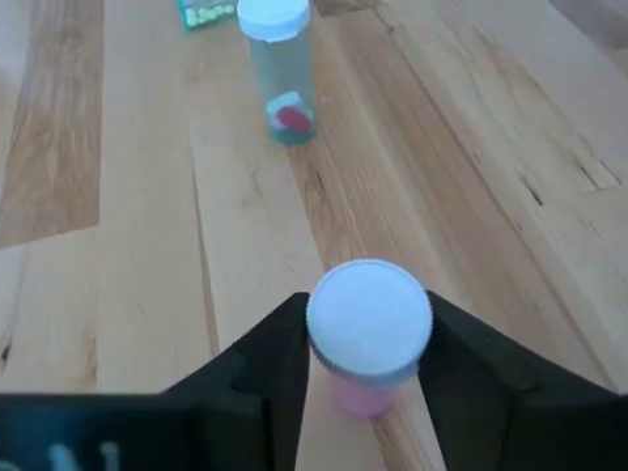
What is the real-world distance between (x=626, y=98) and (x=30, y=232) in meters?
0.28

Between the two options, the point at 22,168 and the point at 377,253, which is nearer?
the point at 377,253

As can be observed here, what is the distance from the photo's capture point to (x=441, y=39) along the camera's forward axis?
237 millimetres

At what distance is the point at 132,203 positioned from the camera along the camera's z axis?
7.50 inches

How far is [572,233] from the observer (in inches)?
6.53

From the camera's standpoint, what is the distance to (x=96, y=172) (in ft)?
0.66

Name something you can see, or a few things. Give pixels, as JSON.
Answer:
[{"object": "pink medicine bottle", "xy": [357, 390]}]

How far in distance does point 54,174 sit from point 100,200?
0.03 m

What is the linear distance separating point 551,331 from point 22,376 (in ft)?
0.62

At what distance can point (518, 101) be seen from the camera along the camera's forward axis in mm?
207

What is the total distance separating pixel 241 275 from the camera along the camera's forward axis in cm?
16.7

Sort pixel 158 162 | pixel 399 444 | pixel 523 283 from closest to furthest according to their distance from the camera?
pixel 399 444 → pixel 523 283 → pixel 158 162

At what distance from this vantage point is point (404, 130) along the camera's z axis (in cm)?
20.2

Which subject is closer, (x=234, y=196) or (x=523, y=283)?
(x=523, y=283)

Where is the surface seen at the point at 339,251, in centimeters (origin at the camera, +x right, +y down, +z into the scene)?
(1.0, 0.7, 16.9)

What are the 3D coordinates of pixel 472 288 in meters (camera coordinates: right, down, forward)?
(0.060, 0.020, 0.157)

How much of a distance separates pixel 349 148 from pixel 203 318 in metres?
0.10

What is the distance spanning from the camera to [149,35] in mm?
259
